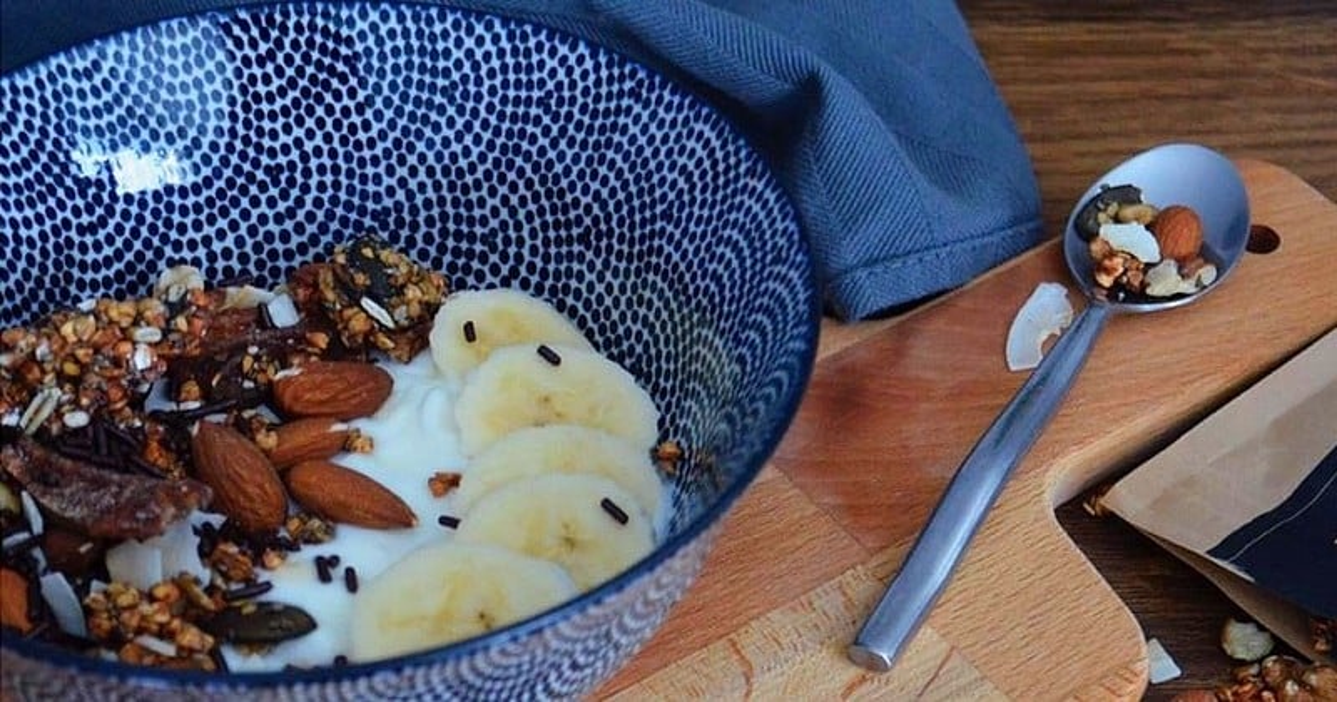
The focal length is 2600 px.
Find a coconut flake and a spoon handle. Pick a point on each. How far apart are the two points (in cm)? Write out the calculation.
Coconut flake: at (161, 555), depth ≈ 46.3 cm
Spoon handle: at (973, 495), depth ≈ 49.4 cm
Difference across the image ≈ 14.9 cm
Depth difference = 49.4 − 46.3 = 3.1 cm
Straight-line distance = √(difference across the image² + depth difference²) = √(14.9² + 3.1²) = 15.2 cm
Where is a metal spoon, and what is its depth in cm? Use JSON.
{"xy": [1050, 385], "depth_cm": 52.1}
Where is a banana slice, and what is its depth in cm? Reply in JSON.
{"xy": [452, 597], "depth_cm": 45.4}
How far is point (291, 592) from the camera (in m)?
0.46
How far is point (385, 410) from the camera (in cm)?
49.8
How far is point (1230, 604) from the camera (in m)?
0.52
